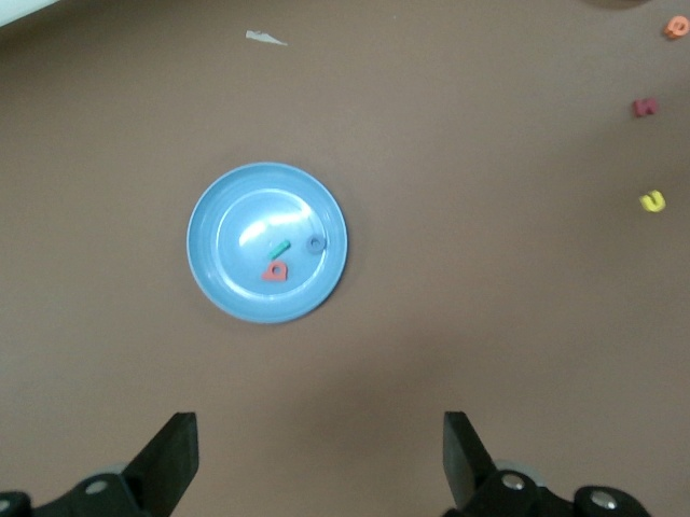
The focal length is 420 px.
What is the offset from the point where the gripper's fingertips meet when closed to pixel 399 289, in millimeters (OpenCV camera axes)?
(77, -28, 382)

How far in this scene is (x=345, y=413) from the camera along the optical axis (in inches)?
21.48

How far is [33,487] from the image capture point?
1.759 ft

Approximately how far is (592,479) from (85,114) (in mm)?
822

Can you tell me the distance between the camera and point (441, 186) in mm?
546

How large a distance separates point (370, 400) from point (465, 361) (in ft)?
0.442

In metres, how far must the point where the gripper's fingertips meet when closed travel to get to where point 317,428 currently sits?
0.411

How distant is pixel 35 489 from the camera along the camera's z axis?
1.759 feet

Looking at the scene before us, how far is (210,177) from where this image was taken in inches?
21.18

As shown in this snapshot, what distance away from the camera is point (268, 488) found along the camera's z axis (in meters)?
0.544

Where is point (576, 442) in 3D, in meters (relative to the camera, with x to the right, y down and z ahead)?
(0.305, 0.240, 0.554)

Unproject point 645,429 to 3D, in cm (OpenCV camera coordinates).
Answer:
(39.9, 22.3, 55.6)

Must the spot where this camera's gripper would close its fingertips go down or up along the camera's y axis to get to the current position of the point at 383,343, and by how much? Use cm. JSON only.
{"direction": "down", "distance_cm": 4.2}

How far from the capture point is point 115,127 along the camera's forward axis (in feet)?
1.750

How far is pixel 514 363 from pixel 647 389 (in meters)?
0.185

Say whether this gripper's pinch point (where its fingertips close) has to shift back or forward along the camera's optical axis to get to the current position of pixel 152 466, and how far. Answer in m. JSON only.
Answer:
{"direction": "back", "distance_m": 0.048}

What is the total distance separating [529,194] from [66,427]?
2.222 feet

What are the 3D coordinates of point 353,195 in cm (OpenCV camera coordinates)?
(0.6, -8.8, 54.3)

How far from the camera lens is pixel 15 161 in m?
0.531

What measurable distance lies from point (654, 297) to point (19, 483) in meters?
0.867

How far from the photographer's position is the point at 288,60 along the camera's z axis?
21.17 inches

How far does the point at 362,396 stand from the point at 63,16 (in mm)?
621
